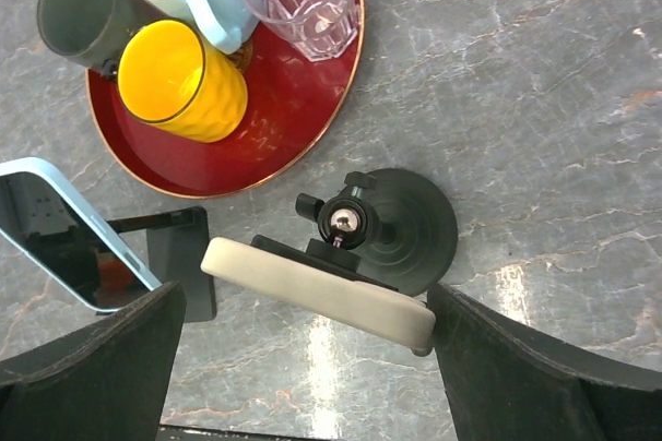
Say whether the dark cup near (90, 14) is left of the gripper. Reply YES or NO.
YES
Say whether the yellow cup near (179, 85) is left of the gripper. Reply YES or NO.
YES
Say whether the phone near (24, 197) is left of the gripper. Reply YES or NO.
YES
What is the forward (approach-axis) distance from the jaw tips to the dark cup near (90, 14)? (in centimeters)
36.0 cm
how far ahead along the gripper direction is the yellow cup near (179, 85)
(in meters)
0.304 m
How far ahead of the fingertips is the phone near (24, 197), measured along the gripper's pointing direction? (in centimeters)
11.2 cm
